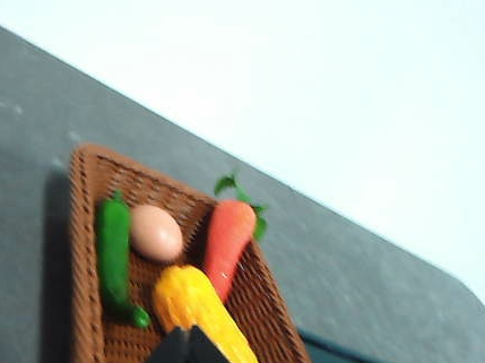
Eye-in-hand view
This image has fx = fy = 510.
**Question:** Would you say the brown wicker basket at (89,319) is closer to the viewer than the carrot, or farther from the viewer?
**Answer:** closer

**Question:** To reach the green pepper, does the carrot need to go left or right, judging by the image?
**Answer:** left

**Question:** To get the brown wicker basket at (89,319) over to the carrot, would it have to go right or left in the image?
**Answer:** right

**Question:** Which way — right or left — should the gripper move to line up with the small pinkish ball?
**Answer:** left

**Question:** Starting from the small pinkish ball, which way in the image do you go to reach the brown wicker basket at (89,319): up or down?
**Answer:** down

**Question:** vertically in the picture, does the brown wicker basket at (89,319) go down or up to reach the green pepper?
**Answer:** up

**Question:** depth relative to the camera, the brown wicker basket at (89,319) vs the small pinkish ball: farther or closer?
**Answer:** closer

